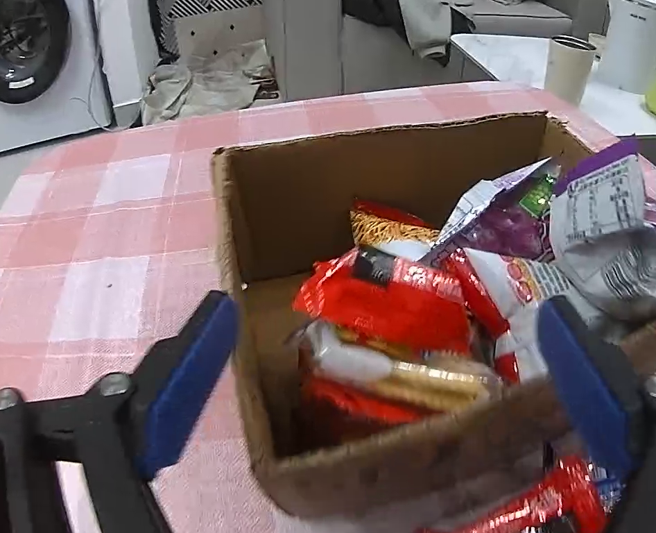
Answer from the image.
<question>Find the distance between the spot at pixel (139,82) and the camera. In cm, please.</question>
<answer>Approx. 177.0 cm</answer>
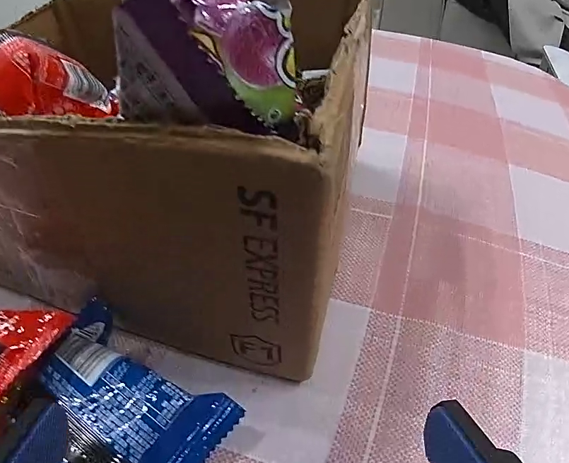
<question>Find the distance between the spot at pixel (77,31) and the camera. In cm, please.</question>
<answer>Approx. 26.3 cm</answer>
